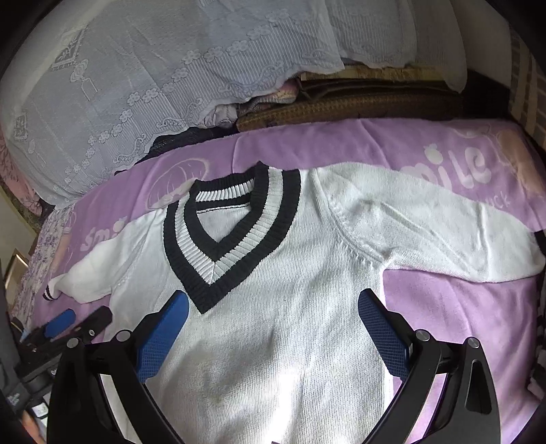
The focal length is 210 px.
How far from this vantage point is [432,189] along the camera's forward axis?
0.223 meters

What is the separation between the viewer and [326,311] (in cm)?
17.7

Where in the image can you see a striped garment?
(541,341)

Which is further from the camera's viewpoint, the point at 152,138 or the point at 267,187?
the point at 152,138

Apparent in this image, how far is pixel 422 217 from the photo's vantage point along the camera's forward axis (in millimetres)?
208

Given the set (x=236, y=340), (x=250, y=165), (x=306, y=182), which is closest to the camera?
(x=236, y=340)

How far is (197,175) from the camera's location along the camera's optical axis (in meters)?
0.363

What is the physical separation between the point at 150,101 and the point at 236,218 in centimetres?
49.1

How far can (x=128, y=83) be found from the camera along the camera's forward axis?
0.374 m

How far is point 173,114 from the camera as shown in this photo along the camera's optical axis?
0.484 meters

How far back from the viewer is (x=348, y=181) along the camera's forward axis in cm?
25.8

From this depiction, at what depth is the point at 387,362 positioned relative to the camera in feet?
0.230

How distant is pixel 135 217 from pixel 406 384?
45.6 centimetres

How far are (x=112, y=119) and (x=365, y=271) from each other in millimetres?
762

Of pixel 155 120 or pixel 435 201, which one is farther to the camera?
pixel 155 120

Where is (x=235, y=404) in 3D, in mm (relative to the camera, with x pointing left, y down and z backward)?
(33, 144, -130)

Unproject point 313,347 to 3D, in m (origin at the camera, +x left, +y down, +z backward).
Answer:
(-0.032, 0.097, -0.157)

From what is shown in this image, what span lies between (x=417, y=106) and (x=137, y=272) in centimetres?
74.7
